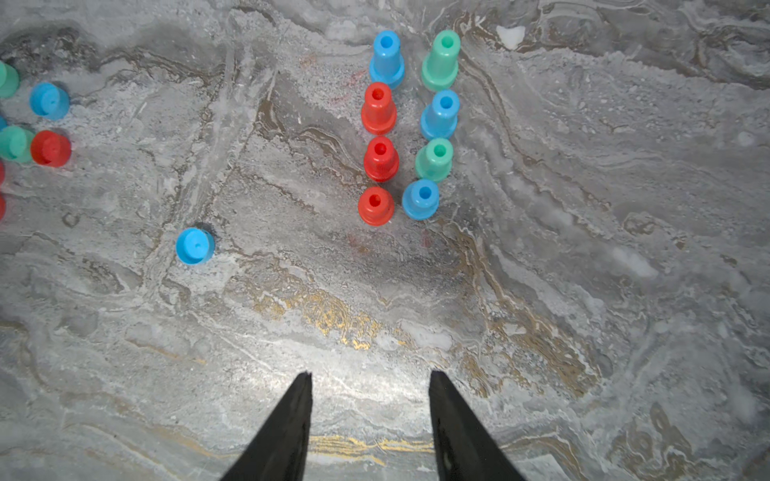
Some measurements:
### Would moving the gripper rightward in the image take it from the round blue plastic cap at (57, 109) toward the green cap at (439, 64)?
Yes.

### Suppose the round blue plastic cap at (57, 109) gets towed away from the green cap at (439, 64). Which side of the round blue plastic cap at (57, 109) is at the back, right or left?
Right.

